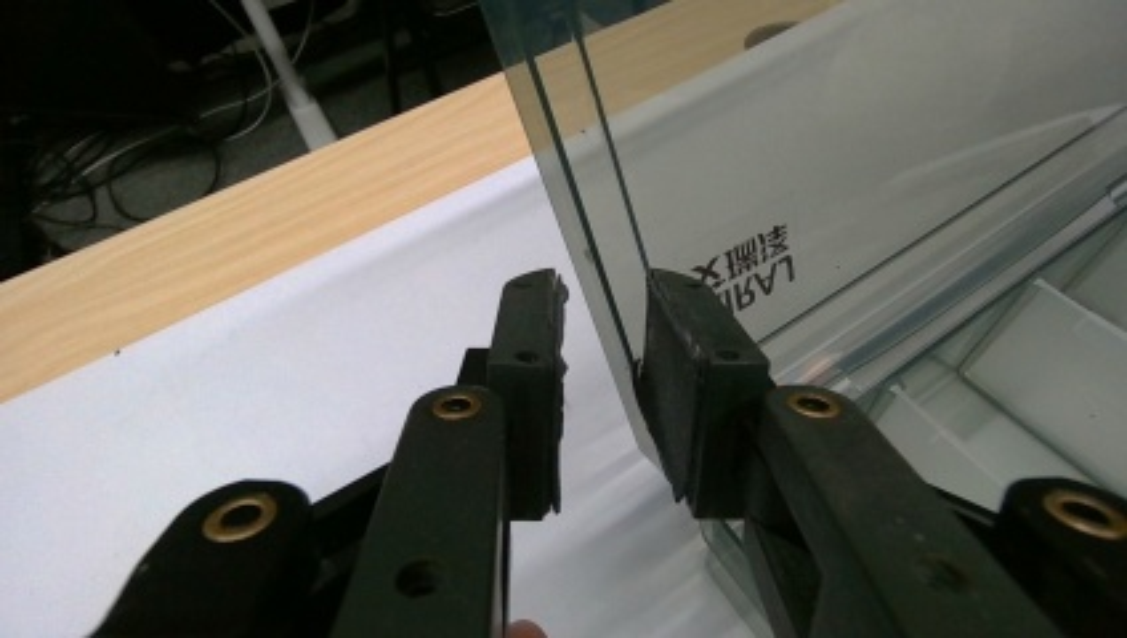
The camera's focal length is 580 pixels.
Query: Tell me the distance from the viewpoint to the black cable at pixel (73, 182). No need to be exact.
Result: 51 inches
